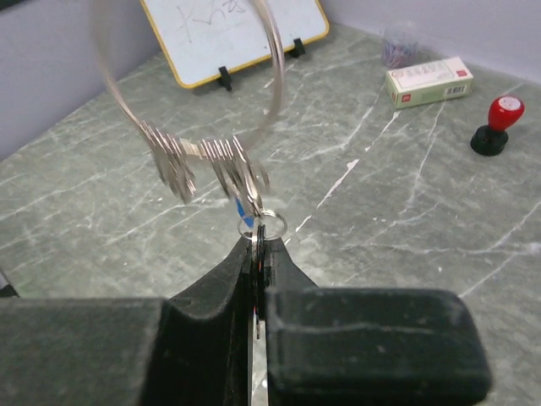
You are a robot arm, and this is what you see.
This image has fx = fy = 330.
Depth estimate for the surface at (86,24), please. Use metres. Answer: 0.598
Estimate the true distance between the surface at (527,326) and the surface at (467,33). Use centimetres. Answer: 46.2
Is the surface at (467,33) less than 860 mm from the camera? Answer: yes
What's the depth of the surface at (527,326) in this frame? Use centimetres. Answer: 32.9
